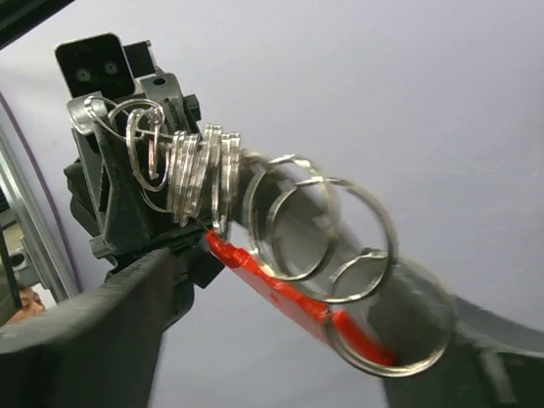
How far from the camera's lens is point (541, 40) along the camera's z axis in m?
0.603

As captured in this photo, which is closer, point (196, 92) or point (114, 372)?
point (114, 372)

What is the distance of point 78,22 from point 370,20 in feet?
1.603

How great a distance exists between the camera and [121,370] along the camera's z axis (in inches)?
3.99

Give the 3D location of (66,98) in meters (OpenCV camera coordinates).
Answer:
(-0.360, -0.184, 0.736)

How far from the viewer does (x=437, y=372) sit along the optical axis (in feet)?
0.281

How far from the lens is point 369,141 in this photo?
0.651 meters

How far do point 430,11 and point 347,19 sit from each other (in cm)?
12.1

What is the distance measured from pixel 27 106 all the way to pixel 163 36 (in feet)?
0.921

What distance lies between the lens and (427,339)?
91 mm

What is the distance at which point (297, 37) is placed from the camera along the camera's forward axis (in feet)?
2.168

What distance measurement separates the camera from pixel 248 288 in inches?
27.40

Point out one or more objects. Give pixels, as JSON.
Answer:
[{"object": "keyring", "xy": [289, 218]}]

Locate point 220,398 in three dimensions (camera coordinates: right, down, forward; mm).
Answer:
(-87, 331, 712)

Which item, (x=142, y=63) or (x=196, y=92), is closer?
(x=142, y=63)

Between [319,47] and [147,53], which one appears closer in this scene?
[147,53]

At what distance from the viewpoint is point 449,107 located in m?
0.629

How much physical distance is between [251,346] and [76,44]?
55.4 cm
